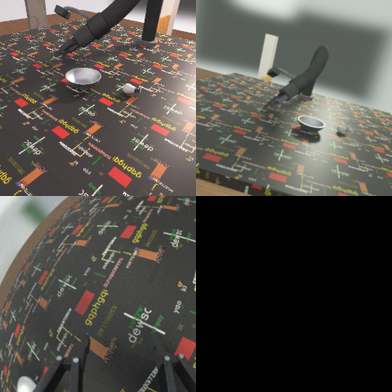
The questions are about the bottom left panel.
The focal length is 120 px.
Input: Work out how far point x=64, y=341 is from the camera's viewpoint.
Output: The depth of point x=64, y=341 is 17.4 cm.
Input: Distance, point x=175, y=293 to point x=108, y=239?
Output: The vector from point x=175, y=293 to point x=108, y=239 has a length of 15.4 cm.
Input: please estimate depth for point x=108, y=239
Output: The range from the camera to point x=108, y=239 is 21.4 cm.
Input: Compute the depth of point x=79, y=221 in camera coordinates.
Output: The distance from the camera to point x=79, y=221 is 30.5 cm.
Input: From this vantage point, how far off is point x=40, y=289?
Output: The z-distance from the camera to point x=40, y=289 is 25.5 cm.
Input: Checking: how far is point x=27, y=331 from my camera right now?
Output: The estimated depth of point x=27, y=331 from the camera is 22.9 cm.
